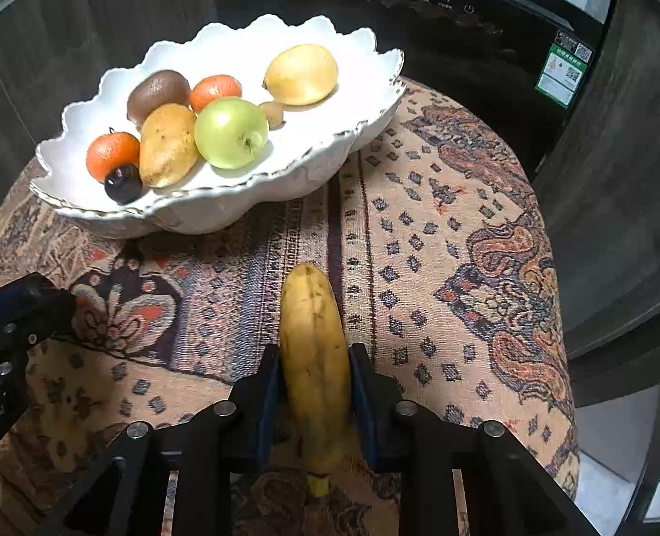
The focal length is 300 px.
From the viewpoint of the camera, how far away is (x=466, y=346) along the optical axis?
0.448ft

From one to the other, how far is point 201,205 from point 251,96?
186 millimetres

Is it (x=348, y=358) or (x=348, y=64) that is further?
(x=348, y=64)

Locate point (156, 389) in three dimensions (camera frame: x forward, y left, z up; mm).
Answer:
(122, 87, -62)

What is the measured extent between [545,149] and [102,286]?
0.461 meters

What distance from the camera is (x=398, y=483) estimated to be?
0.103 m

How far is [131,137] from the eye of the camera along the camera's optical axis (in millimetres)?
167

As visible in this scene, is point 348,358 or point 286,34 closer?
point 348,358

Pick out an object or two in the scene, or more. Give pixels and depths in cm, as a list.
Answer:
- yellow banana (313, 352): 10.3 cm

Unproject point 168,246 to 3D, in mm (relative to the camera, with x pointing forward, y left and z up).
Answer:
(164, 100, 14)

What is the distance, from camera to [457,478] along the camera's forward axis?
0.099m

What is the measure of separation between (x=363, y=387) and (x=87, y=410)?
153 mm

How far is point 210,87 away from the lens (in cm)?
19.4

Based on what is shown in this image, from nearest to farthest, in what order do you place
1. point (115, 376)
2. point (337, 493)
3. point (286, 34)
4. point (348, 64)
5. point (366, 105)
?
point (337, 493) → point (115, 376) → point (366, 105) → point (348, 64) → point (286, 34)

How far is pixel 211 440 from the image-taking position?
0.061m

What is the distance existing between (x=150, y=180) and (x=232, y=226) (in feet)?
0.219

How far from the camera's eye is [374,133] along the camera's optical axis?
15.1cm

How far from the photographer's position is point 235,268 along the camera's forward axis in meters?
0.158
